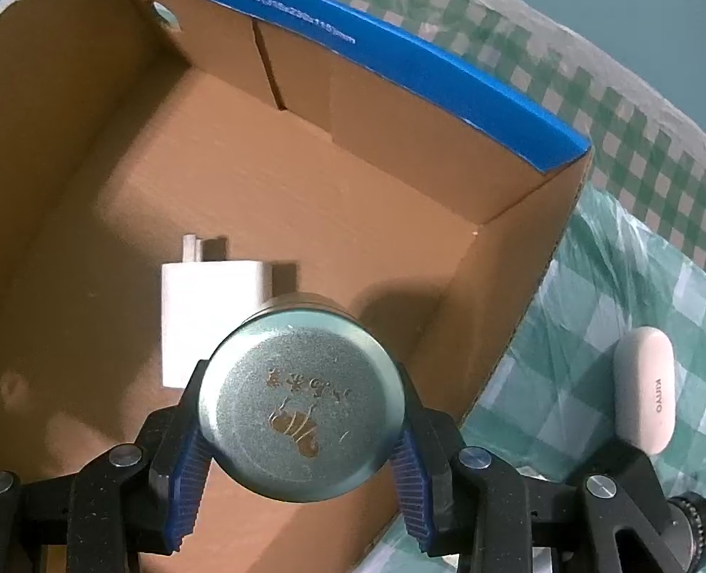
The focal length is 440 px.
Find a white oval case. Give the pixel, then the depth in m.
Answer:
(644, 391), 0.197 m

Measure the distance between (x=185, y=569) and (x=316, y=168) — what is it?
0.241 meters

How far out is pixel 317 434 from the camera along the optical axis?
9.5 cm

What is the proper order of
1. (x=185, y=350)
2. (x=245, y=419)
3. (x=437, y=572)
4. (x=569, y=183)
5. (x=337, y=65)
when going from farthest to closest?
(x=437, y=572) → (x=185, y=350) → (x=337, y=65) → (x=569, y=183) → (x=245, y=419)

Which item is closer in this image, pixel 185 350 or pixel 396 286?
pixel 185 350

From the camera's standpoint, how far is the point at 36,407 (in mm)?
208

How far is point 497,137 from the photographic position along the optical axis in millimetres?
136

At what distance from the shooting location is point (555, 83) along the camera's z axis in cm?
58.2

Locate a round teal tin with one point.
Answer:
[301,409]

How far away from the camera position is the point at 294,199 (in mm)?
224

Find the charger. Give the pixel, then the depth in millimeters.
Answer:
(205, 302), 189 millimeters

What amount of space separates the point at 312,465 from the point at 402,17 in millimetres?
687

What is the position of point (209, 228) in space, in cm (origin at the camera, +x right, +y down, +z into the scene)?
(-7.5, -3.0, 22.2)

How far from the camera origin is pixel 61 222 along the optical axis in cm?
21.8

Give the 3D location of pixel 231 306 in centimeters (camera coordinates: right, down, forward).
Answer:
(-5.3, 0.9, 18.9)

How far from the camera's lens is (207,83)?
0.228 metres

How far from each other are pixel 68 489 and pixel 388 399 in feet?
0.233

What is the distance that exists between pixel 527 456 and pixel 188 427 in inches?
7.75

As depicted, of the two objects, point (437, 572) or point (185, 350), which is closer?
point (185, 350)

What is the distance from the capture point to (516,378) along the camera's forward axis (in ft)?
0.727
